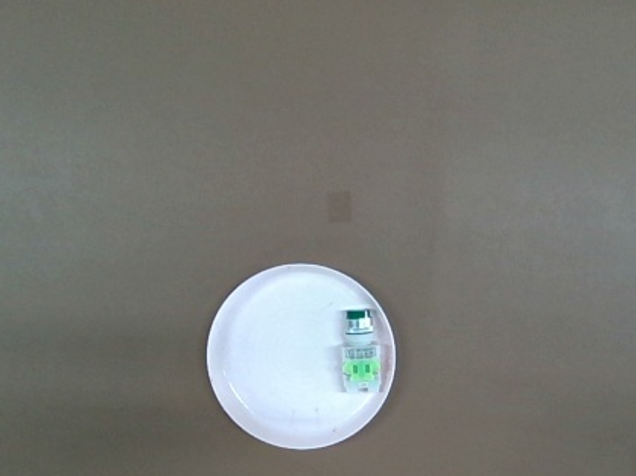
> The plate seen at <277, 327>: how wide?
18.6 cm
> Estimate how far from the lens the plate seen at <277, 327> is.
59.3 cm
